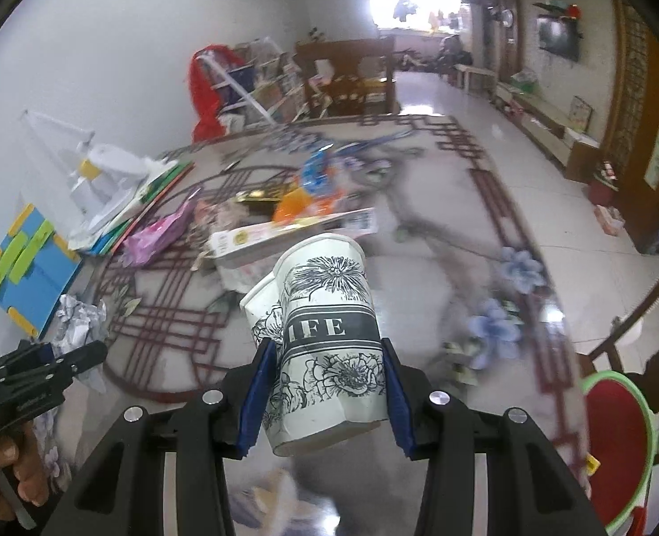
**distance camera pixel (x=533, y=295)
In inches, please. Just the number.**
9.0

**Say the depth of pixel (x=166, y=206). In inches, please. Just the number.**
18.2

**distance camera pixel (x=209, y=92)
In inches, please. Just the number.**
34.5

